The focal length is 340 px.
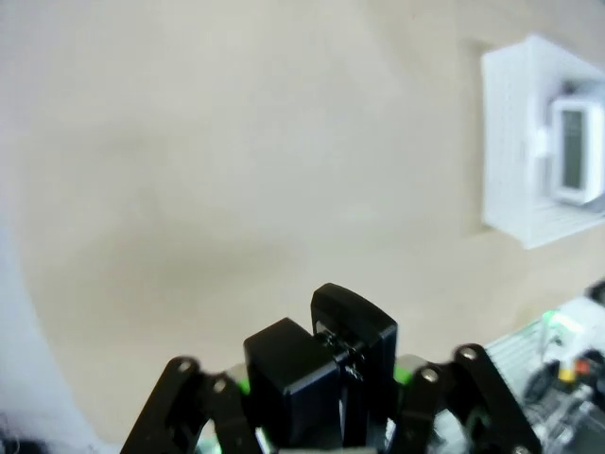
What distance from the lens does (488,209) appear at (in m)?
0.345

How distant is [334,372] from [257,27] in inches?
9.90

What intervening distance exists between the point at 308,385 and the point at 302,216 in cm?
20.3

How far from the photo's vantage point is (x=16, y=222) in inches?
8.04

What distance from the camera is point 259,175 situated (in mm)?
265

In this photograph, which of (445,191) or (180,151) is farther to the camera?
(445,191)

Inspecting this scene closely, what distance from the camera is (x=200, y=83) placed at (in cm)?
23.0

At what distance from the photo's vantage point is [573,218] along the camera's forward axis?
0.352 meters

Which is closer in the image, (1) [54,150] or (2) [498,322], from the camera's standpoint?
(1) [54,150]

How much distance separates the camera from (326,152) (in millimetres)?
278

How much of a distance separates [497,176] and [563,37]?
0.309 meters

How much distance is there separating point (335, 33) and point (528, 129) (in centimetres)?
19.6

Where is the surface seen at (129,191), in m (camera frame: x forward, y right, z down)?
(0.234, -0.136, -0.040)

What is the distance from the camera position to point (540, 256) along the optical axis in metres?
0.422

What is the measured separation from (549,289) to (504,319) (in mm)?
120

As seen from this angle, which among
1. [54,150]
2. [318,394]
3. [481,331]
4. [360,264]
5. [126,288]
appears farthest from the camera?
[481,331]

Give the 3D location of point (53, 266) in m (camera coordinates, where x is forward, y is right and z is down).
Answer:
(0.225, -0.210, 0.018)

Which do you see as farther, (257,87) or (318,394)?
(257,87)

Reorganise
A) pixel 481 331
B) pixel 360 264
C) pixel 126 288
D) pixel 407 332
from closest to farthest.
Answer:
1. pixel 126 288
2. pixel 360 264
3. pixel 407 332
4. pixel 481 331

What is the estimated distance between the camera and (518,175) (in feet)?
0.946

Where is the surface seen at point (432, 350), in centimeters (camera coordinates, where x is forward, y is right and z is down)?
(38.6, 15.0, 12.9)

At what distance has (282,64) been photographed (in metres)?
0.245

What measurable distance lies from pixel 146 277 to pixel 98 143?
113 mm
